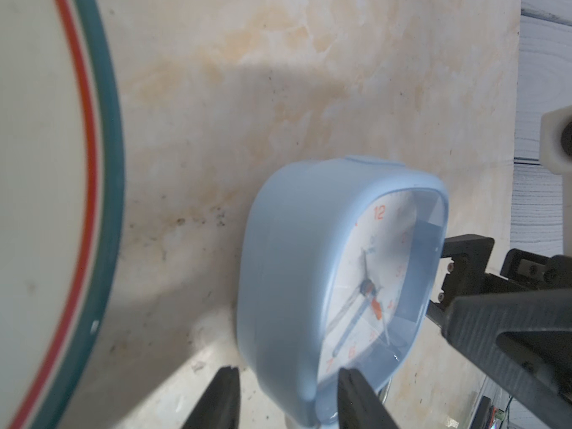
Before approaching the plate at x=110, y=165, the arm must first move 4.5 centimeters left and 6.5 centimeters up.
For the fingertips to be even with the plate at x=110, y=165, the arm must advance 1.0 centimeters.
